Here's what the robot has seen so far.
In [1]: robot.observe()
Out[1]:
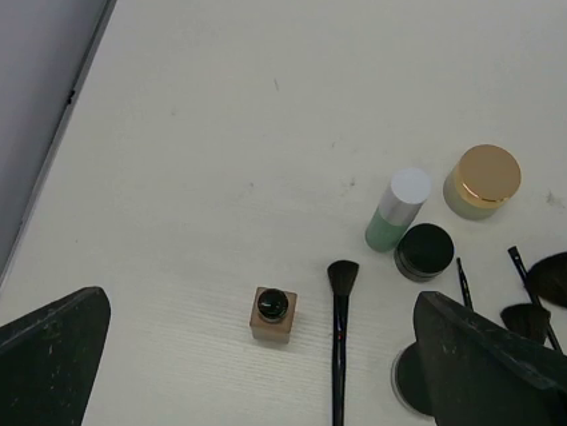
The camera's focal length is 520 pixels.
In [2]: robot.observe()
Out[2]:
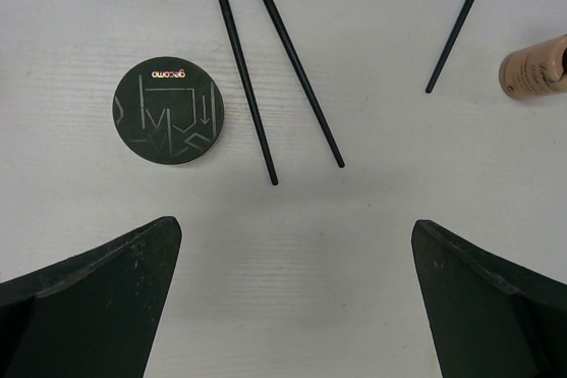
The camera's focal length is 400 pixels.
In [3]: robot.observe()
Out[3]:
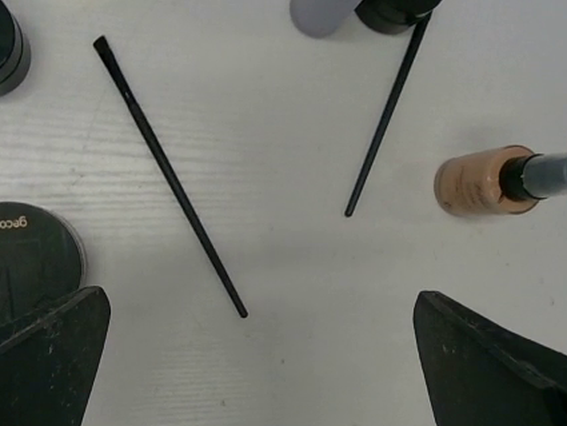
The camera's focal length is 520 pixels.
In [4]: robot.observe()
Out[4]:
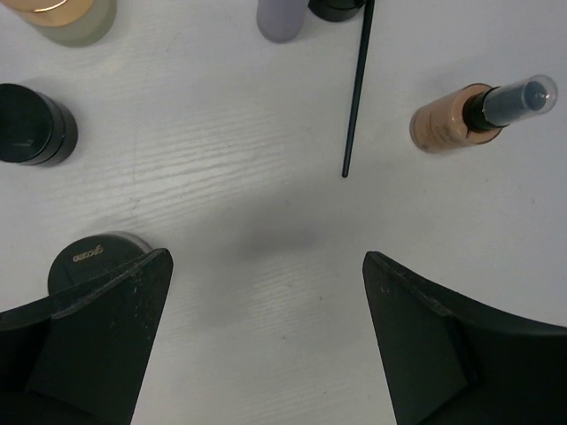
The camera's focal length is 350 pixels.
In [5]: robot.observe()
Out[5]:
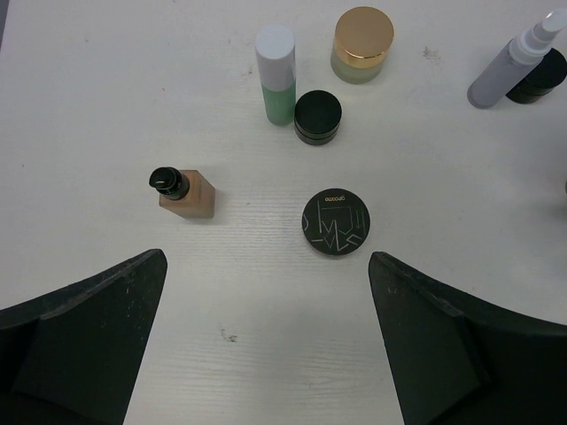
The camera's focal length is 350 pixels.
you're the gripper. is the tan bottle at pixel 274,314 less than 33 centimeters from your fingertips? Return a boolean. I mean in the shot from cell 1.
True

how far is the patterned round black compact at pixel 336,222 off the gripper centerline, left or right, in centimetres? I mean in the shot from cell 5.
Right 5.5 centimeters.

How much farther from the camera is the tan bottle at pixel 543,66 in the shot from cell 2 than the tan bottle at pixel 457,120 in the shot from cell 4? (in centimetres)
4.7 centimeters.

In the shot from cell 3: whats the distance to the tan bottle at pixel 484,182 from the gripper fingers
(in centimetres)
Approx. 16.7 centimeters.

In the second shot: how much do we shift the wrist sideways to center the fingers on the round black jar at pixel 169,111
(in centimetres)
Left 7.5 centimeters.

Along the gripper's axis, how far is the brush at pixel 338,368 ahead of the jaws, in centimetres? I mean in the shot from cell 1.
Approx. 11.3 centimeters.

